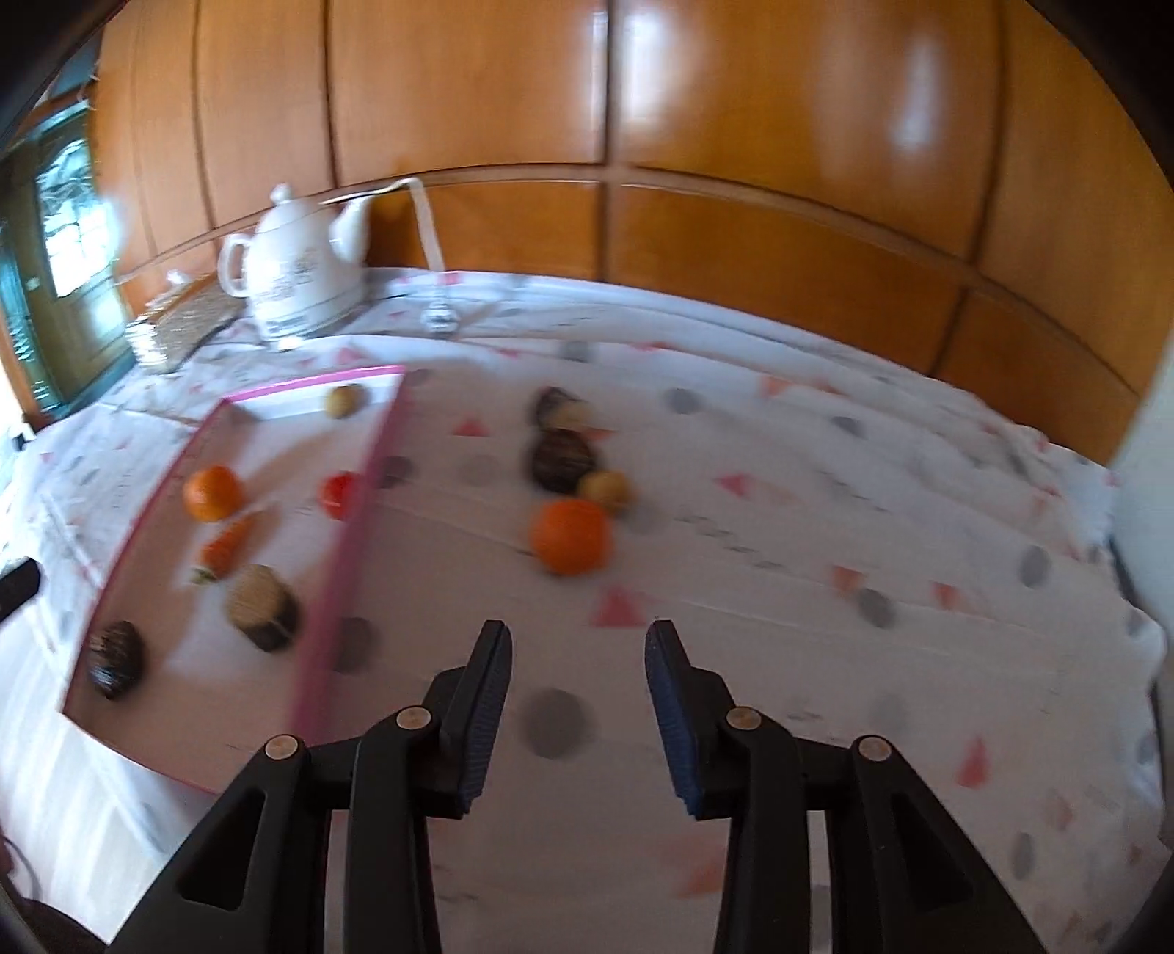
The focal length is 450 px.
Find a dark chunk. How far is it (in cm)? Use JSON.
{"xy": [559, 408], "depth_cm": 28.0}
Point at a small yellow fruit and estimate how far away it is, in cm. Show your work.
Position in the image: (606, 489)
Edge pixels: (585, 476), (630, 502)
Size in pixels = sqrt((630 - 585)^2 + (502 - 476)^2) = 52 px
Actual size: about 2.9 cm
Distance = focal length * actual size / size in pixels = 450 * 2.9 / 52 = 25.1 cm
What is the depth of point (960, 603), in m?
0.21
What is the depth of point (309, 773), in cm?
6.2
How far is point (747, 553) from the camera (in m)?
0.24
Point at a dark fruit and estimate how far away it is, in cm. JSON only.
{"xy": [560, 458], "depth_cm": 25.9}
